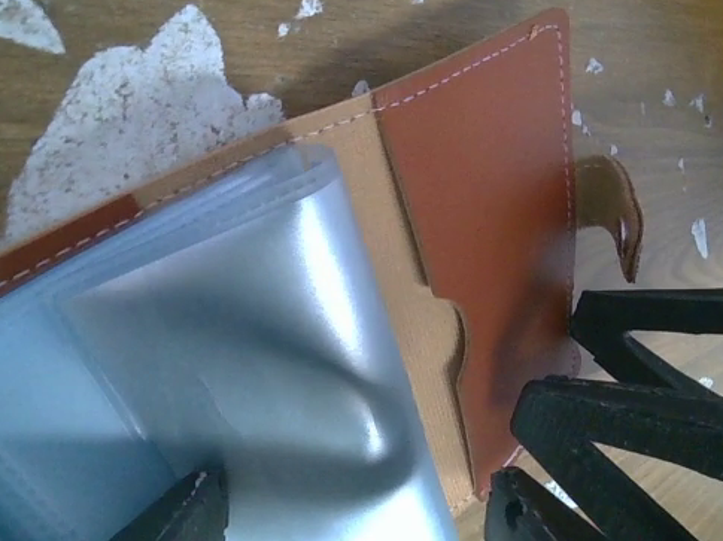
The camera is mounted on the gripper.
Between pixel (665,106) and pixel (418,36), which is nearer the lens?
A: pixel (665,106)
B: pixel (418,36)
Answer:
B
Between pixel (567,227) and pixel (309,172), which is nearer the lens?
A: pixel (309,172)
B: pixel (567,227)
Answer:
A
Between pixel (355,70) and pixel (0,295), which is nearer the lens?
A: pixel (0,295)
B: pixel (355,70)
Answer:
A
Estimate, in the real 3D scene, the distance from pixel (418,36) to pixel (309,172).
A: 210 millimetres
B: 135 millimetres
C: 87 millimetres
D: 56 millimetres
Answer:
D
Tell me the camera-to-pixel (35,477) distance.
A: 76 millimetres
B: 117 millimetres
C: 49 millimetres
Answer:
A
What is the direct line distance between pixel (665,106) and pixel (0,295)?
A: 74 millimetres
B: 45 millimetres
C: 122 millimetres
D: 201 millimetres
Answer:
D
